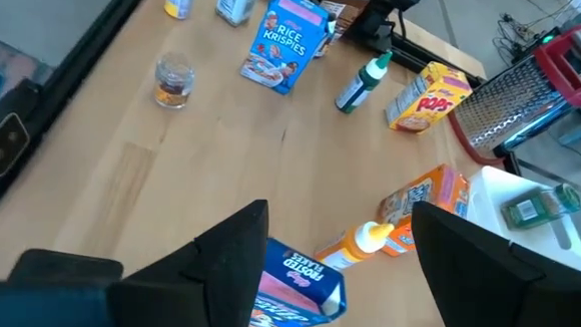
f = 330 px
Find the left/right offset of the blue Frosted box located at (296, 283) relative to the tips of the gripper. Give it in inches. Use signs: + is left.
+0.9

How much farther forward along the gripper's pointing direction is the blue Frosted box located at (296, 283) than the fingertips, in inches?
3.4

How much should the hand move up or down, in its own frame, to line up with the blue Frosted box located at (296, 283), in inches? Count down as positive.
+4.2

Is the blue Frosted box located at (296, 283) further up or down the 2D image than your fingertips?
down

